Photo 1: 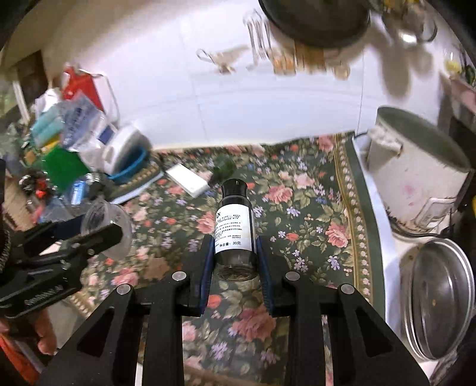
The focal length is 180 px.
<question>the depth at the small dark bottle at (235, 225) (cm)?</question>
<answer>10.8</answer>
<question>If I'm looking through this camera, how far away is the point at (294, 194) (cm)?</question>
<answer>38.5</answer>
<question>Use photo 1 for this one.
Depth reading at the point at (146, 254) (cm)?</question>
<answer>33.3</answer>
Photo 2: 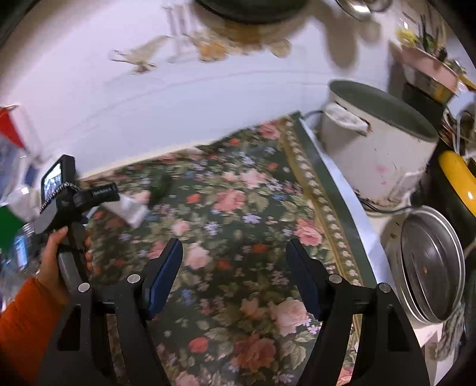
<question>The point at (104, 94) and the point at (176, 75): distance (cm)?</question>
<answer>17.2</answer>
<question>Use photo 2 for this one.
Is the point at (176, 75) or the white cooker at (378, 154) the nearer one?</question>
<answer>white cooker at (378, 154)</answer>
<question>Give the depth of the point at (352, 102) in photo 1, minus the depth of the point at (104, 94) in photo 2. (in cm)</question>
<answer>4.4</answer>
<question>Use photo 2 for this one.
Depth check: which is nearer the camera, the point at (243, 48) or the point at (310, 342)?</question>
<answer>point at (310, 342)</answer>
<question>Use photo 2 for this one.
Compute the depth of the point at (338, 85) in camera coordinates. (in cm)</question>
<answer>27.1</answer>
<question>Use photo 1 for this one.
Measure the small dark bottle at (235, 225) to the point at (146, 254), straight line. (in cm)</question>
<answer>30.5</answer>
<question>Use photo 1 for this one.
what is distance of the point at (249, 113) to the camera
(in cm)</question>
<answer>43.6</answer>
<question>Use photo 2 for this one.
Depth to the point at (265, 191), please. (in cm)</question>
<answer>35.7</answer>
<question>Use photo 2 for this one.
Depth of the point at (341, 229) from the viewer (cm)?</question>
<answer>27.9</answer>
